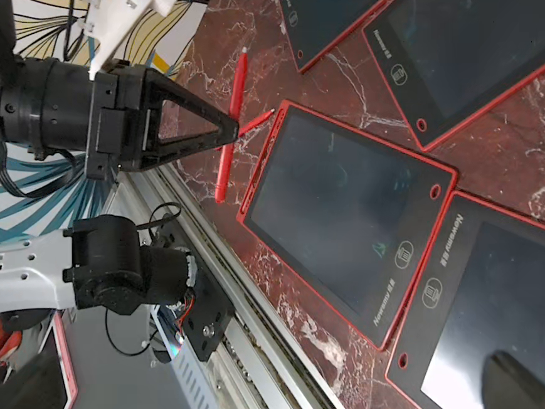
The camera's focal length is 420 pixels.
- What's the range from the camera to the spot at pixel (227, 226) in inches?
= 20.6
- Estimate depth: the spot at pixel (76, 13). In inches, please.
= 23.3
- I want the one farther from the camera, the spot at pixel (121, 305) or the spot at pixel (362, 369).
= spot at pixel (121, 305)
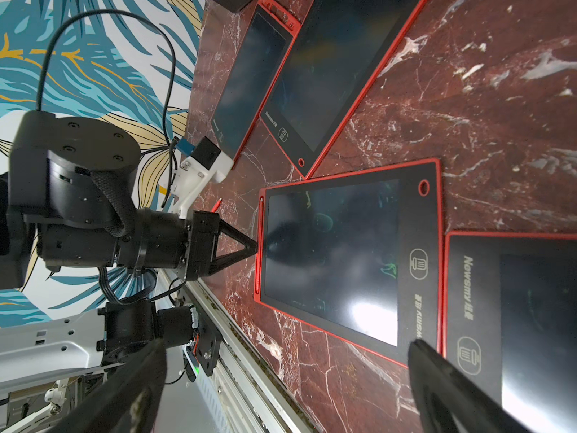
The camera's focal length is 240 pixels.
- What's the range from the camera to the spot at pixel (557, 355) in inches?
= 5.1
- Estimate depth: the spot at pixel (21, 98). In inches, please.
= 18.4
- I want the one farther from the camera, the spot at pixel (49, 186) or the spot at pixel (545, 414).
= spot at pixel (49, 186)
